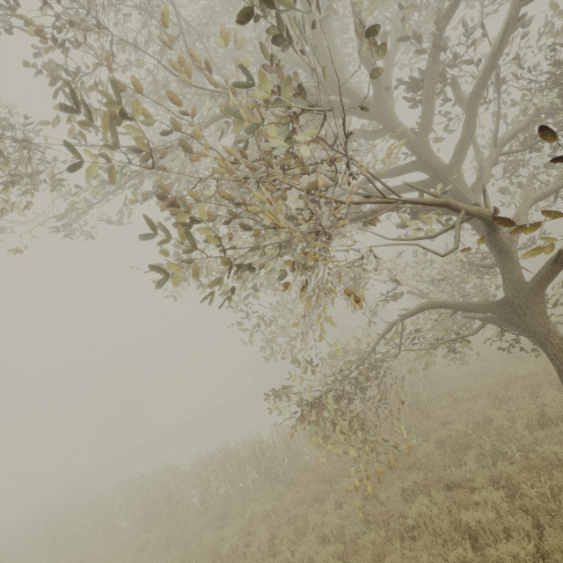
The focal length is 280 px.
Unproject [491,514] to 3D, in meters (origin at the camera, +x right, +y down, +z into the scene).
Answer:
(3.81, 4.23, 5.12)

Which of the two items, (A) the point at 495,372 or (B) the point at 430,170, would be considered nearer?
(B) the point at 430,170

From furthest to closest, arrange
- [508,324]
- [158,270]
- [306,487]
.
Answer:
[306,487], [508,324], [158,270]

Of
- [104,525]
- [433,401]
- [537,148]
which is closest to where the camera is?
[537,148]

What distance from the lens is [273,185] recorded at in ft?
9.95

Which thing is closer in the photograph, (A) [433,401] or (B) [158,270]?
(B) [158,270]

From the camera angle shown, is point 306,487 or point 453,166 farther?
point 306,487

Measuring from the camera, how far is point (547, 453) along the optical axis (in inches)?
231

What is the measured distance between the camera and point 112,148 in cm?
272

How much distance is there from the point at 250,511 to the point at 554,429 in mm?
8895

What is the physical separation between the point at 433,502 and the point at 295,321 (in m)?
6.10

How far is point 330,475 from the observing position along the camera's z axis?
365 inches

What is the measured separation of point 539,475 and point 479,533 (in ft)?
5.10

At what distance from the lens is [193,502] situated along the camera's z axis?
40.1 ft

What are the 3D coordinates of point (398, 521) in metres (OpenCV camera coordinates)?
(2.61, 5.34, 6.27)

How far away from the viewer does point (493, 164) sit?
240 inches

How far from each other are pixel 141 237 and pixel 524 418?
32.2 ft

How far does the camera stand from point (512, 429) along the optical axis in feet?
24.6

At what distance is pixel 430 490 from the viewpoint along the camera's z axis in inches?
264

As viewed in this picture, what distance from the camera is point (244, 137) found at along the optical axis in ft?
12.4

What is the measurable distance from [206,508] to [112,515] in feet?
21.8

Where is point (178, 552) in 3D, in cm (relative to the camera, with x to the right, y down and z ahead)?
(-315, 824, 857)
